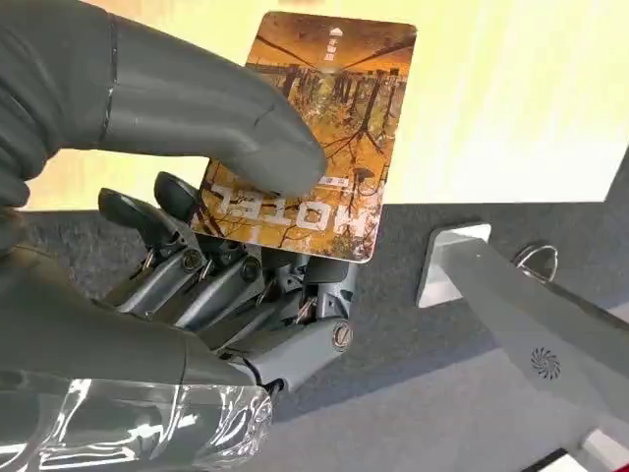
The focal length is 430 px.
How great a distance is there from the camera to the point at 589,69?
1.160ft

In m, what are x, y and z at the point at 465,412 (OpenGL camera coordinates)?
(0.783, -0.917, -2.181)

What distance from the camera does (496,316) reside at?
4.517ft

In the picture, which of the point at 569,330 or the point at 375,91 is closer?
the point at 375,91

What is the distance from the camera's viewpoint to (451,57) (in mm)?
278

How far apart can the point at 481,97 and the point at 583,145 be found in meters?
0.164

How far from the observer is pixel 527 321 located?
1263mm

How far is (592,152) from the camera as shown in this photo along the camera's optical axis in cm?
41.3

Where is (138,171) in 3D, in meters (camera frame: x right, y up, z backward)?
(-0.088, 0.032, -0.213)

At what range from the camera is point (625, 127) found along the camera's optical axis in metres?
0.423

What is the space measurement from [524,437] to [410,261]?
1.935 metres

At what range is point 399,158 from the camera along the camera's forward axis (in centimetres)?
29.0

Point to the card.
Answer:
(312, 133)

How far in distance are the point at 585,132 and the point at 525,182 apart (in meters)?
0.080

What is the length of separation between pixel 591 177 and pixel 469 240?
131.1 centimetres

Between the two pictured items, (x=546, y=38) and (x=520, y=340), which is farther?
(x=520, y=340)

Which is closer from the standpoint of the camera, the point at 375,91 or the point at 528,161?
the point at 375,91

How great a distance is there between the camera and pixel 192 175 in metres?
0.225
